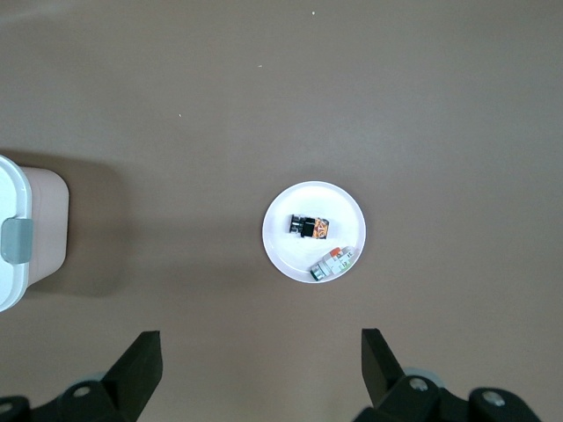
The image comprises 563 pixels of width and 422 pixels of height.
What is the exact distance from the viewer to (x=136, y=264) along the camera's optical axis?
2.104ft

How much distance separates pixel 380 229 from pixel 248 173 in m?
0.26

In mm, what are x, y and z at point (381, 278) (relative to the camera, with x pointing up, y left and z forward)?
(-123, -183, 634)

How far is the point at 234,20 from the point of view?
59.5 cm

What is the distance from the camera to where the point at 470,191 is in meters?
0.61

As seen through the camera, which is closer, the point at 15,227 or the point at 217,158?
the point at 15,227

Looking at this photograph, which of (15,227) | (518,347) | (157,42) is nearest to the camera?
(15,227)

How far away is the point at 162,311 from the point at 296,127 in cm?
43.0

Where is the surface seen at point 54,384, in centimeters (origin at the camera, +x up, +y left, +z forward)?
(-34.1, 45.2, 66.7)

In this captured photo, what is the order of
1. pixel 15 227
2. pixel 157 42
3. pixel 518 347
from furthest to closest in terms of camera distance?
pixel 518 347, pixel 157 42, pixel 15 227

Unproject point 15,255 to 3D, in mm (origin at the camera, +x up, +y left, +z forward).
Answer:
(-62, 385, 484)

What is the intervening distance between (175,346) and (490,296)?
0.61 m

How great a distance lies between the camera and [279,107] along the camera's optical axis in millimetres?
608

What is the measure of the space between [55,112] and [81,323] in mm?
401

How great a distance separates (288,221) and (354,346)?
27.3cm

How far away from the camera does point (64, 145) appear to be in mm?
622

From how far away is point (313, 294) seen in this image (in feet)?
2.10

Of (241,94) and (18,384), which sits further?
(18,384)

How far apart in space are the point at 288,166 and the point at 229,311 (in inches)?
11.66

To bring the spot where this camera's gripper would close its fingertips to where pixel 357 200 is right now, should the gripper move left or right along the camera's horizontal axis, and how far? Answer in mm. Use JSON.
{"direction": "right", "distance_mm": 146}

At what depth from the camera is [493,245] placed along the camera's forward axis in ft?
2.05

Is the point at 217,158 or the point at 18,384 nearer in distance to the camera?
the point at 217,158

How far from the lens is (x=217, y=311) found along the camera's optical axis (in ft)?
2.12

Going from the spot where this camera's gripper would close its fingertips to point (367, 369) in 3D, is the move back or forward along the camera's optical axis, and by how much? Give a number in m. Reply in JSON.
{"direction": "back", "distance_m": 0.024}

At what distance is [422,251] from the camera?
2.059 ft

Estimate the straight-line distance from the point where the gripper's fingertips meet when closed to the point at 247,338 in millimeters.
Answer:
523

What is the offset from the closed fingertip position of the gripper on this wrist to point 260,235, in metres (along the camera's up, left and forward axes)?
(0.018, 0.031, 0.468)
